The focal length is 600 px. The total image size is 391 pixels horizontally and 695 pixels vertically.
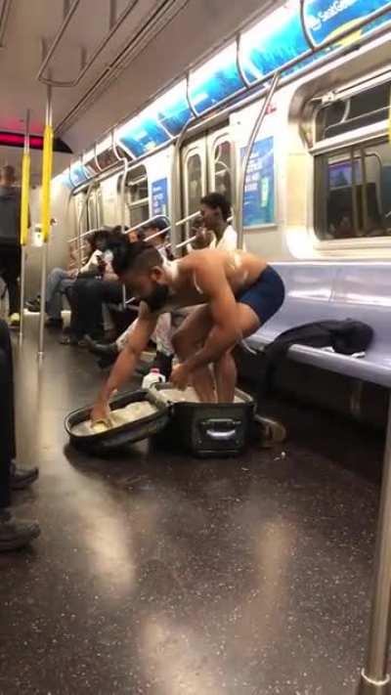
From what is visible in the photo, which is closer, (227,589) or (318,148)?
(227,589)

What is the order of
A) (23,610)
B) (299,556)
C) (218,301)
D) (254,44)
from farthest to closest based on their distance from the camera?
(254,44)
(218,301)
(299,556)
(23,610)

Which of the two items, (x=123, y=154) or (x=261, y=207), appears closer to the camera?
(x=261, y=207)

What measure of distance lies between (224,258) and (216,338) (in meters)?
0.42

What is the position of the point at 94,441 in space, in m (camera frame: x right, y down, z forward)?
(-0.46, 0.43, 2.75)

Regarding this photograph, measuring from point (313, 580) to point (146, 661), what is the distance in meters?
0.58

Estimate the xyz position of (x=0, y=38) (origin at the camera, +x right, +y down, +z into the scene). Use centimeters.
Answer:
(-137, -217, 423)

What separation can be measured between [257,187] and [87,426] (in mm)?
2538

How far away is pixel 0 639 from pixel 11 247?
6.57m

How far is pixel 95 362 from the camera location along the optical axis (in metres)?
5.49

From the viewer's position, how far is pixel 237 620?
1483mm

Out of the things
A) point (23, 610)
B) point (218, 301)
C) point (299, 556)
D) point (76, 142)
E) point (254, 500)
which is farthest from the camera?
point (76, 142)

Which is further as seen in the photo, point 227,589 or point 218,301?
point 218,301

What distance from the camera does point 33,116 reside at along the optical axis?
686cm

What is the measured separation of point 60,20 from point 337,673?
166 inches

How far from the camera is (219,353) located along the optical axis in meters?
2.82

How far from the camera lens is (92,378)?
4.68m

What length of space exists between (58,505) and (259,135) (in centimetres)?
328

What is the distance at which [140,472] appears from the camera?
2.59m

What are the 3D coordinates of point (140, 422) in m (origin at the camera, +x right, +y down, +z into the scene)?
(-0.25, 0.34, 2.68)

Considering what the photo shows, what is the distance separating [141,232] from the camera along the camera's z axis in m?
5.81

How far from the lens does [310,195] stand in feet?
13.8

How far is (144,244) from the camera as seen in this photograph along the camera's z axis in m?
2.88
